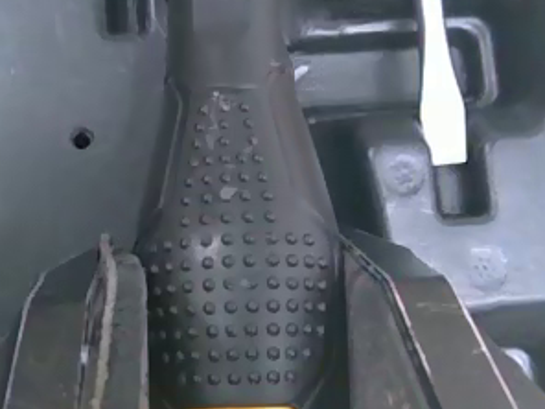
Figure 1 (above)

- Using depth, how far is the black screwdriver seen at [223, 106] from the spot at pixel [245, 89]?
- 0.003 meters
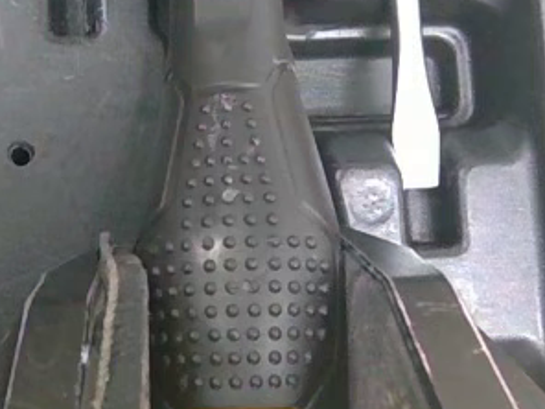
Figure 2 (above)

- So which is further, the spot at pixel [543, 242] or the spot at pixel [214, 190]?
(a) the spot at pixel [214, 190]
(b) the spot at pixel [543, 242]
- (b) the spot at pixel [543, 242]
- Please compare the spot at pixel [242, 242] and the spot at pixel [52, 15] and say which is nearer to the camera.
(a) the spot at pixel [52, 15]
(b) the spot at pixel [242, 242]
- (b) the spot at pixel [242, 242]
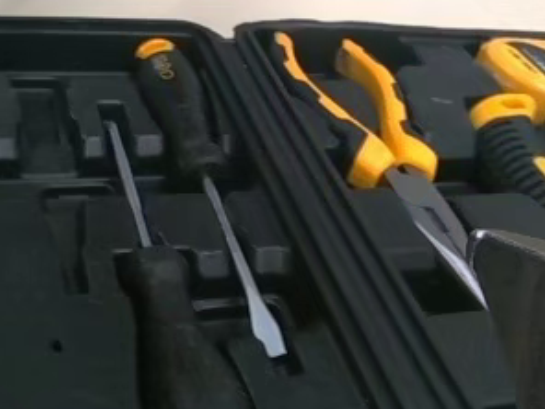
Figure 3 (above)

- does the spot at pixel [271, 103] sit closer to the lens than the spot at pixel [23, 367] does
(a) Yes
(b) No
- (b) No
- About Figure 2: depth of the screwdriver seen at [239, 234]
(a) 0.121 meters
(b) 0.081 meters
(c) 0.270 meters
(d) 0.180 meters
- (b) 0.081 meters
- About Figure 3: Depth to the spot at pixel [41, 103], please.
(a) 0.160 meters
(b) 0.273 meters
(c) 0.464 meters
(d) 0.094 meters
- (b) 0.273 meters
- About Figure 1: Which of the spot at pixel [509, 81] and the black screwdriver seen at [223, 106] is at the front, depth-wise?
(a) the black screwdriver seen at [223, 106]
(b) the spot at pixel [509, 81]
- (a) the black screwdriver seen at [223, 106]
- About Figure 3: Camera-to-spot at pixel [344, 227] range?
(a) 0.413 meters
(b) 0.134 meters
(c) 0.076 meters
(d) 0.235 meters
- (d) 0.235 meters
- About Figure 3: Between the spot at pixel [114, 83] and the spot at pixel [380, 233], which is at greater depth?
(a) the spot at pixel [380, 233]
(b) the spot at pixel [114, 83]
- (b) the spot at pixel [114, 83]
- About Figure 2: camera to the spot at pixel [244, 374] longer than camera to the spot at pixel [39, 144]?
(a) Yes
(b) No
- (b) No
